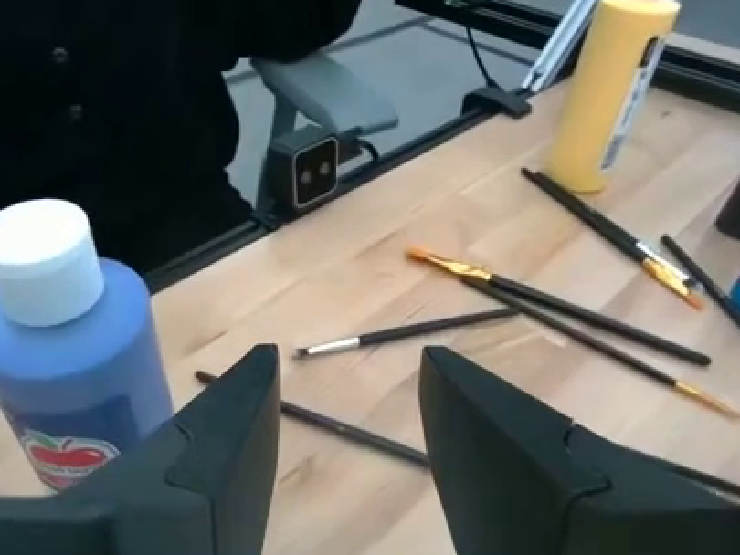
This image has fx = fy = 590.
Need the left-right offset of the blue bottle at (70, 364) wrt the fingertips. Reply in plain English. The lateral offset of the blue bottle at (70, 364) from the gripper fingertips is 6.9 cm left.
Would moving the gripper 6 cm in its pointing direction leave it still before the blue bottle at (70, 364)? Nope
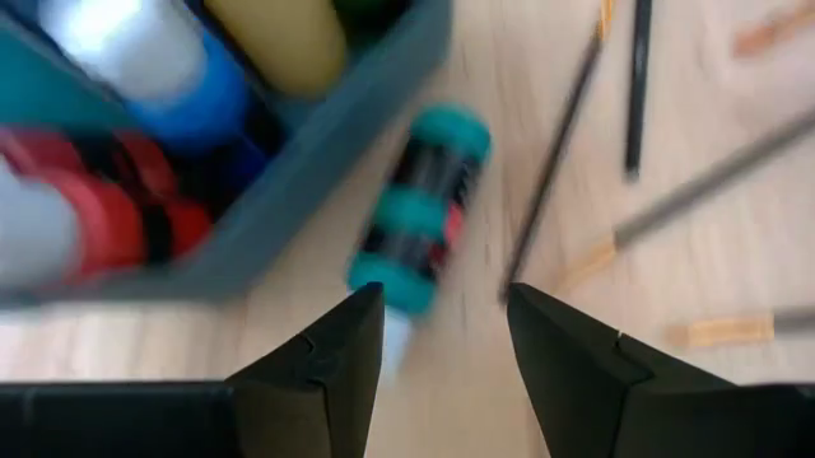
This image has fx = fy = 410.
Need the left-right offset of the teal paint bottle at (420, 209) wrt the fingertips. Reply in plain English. The lateral offset of the teal paint bottle at (420, 209) from the gripper fingertips is 0.7 cm left.
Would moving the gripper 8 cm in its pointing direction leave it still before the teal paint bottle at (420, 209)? Nope
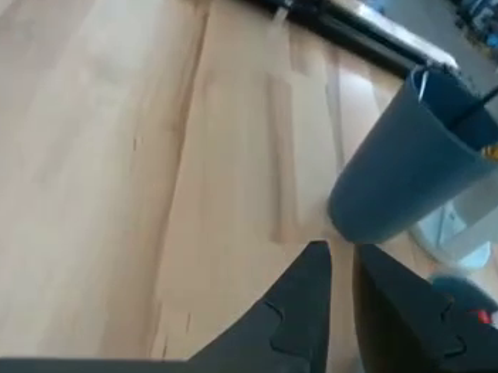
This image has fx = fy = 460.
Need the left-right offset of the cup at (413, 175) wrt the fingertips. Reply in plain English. The lateral offset of the cup at (413, 175) from the gripper fingertips is 5.9 cm right.
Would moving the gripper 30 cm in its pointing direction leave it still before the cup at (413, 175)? Nope
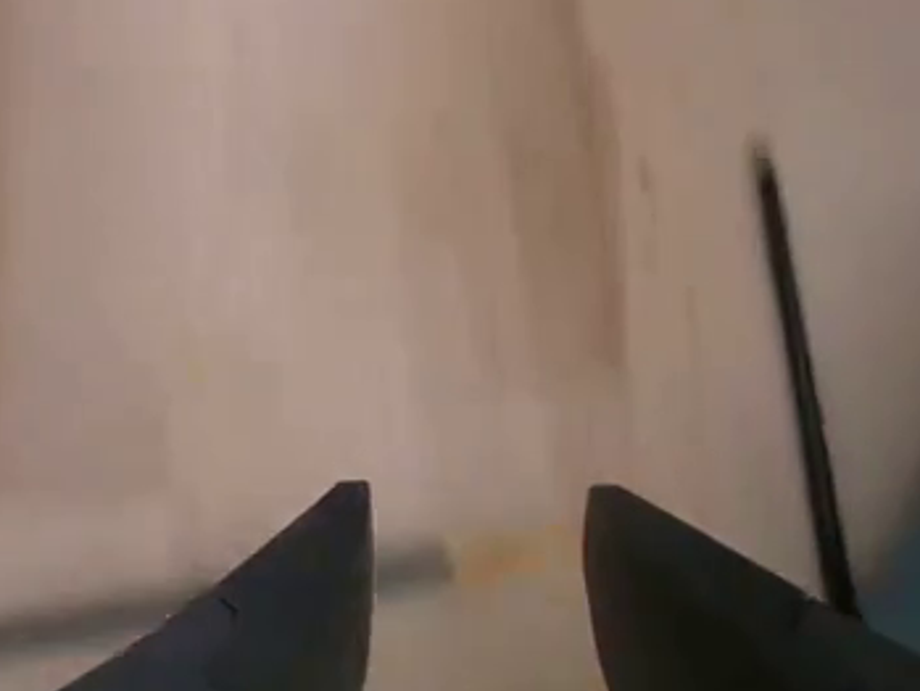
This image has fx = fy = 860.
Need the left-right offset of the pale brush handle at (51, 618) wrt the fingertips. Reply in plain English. The lateral offset of the pale brush handle at (51, 618) from the gripper fingertips is 7.8 cm left.
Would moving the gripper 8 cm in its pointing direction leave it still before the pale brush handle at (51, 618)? Nope
